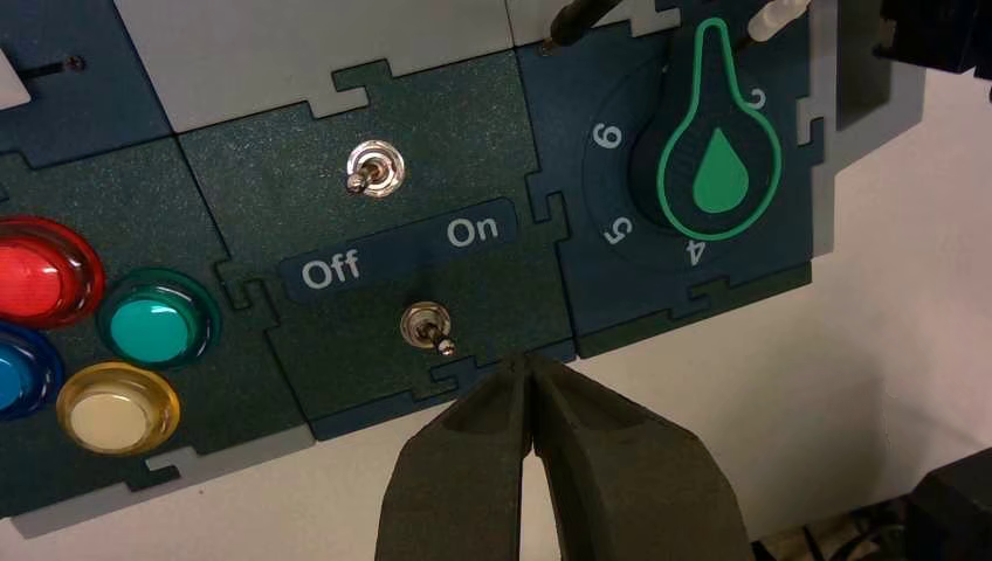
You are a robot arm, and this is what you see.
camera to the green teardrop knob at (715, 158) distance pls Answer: ~15.1 cm
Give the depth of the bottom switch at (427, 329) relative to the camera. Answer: ~17.0 cm
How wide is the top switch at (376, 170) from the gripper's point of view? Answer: ~1.8 cm
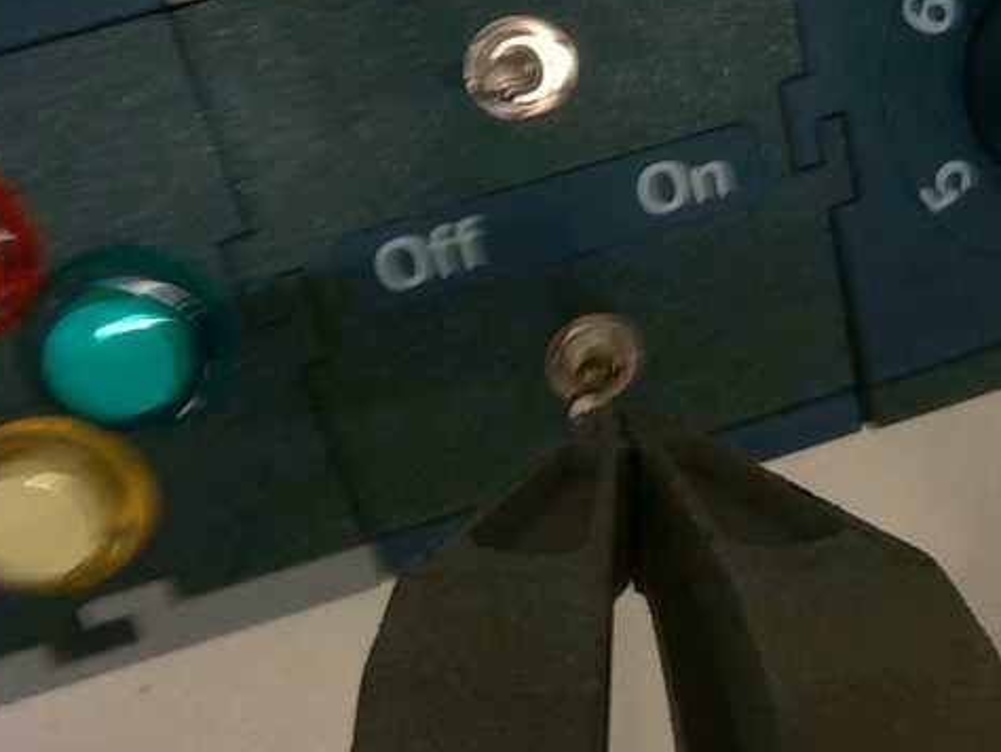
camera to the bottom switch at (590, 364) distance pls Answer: ~16.5 cm
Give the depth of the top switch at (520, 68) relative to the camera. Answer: ~14.9 cm
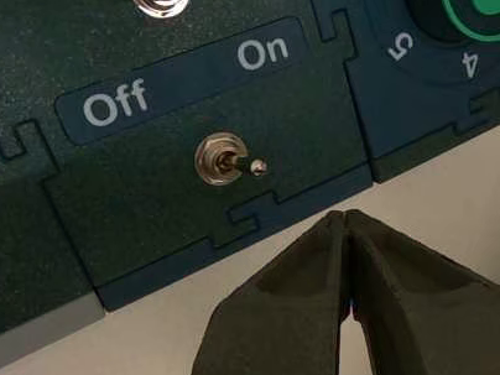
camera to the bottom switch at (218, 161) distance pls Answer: ~16.6 cm
